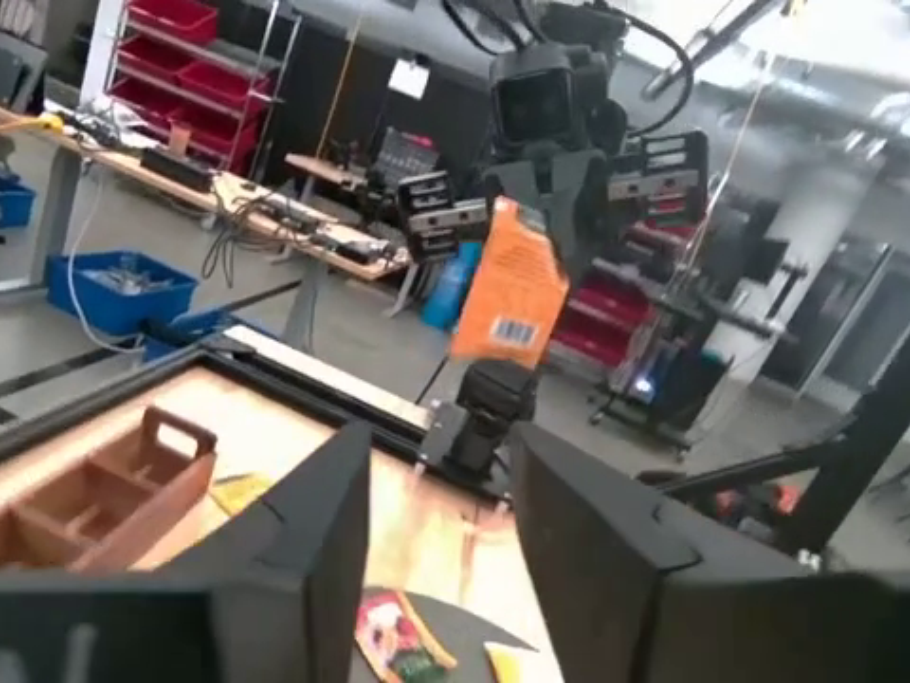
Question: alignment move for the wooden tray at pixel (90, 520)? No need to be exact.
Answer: 24 centimetres left and 23 centimetres down

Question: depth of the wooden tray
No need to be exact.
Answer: 47 centimetres

